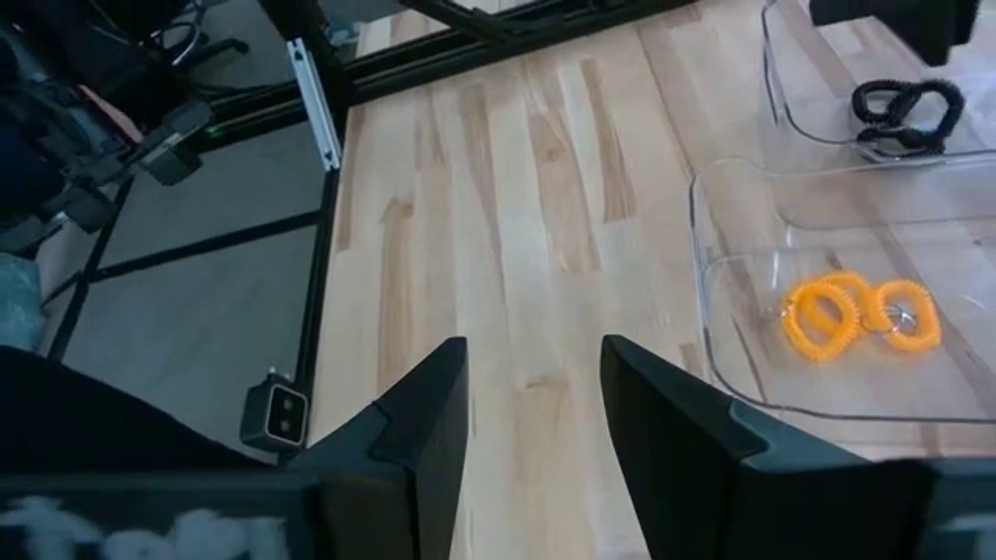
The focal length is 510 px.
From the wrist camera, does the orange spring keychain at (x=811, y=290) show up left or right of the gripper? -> The side of the gripper that the orange spring keychain at (x=811, y=290) is on is the right.
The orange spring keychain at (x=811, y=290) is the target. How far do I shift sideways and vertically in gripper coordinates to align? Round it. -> Aligning the claw with the orange spring keychain at (x=811, y=290) in the end effector's frame takes 22 centimetres right and 8 centimetres down.
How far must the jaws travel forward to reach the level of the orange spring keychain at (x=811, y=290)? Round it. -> For the fingertips to be even with the orange spring keychain at (x=811, y=290), the arm must advance 24 centimetres.
